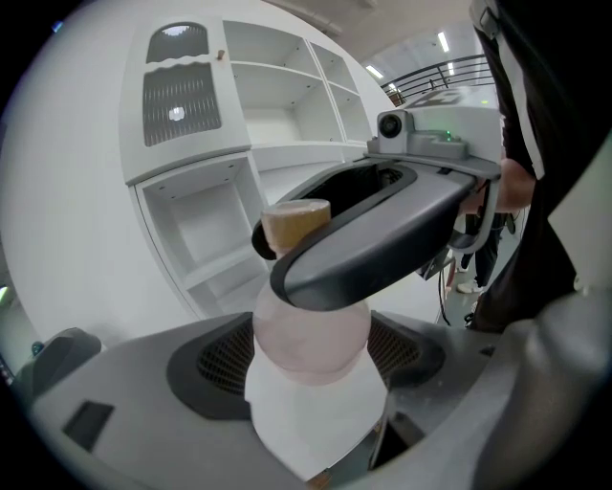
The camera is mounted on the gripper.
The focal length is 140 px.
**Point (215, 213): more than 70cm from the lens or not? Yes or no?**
no

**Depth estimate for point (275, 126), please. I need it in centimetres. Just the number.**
57.0

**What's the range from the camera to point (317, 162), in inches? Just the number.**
28.7

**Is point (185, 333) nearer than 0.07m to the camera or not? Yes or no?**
yes

